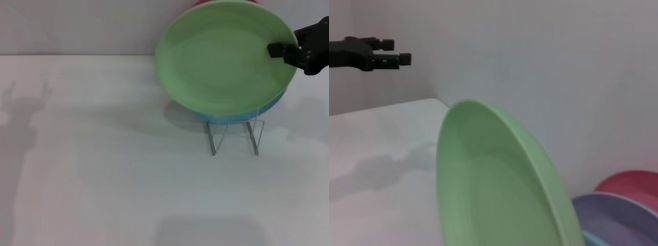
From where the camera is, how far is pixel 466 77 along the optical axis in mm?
738

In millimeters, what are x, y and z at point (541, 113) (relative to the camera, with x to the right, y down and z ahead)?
(83, -19, 580)

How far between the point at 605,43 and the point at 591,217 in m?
0.244

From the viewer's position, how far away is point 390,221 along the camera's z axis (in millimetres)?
496

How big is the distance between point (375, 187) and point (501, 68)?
0.329 m

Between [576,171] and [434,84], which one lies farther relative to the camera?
[434,84]

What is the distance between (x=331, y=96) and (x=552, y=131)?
1224 mm

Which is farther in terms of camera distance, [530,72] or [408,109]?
[408,109]

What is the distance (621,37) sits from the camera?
43.1 cm

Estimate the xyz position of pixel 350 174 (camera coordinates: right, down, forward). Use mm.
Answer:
(-276, 96, 593)

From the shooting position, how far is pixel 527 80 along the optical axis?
587mm

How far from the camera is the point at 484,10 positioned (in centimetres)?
62.9

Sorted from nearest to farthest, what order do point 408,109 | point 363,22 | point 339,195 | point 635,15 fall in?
point 635,15 < point 339,195 < point 408,109 < point 363,22

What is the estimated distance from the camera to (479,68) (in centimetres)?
68.8

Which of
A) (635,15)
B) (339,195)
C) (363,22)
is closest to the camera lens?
(635,15)

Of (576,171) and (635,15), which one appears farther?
(576,171)

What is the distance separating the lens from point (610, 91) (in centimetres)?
46.3

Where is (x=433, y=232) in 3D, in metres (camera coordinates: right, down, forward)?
(-0.099, 0.168, 0.485)

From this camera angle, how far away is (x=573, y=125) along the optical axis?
1.742 feet

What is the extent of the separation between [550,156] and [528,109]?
0.100m

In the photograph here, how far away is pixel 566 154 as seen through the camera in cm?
56.0

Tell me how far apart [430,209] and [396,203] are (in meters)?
0.060

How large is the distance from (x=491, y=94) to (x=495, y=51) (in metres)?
0.098
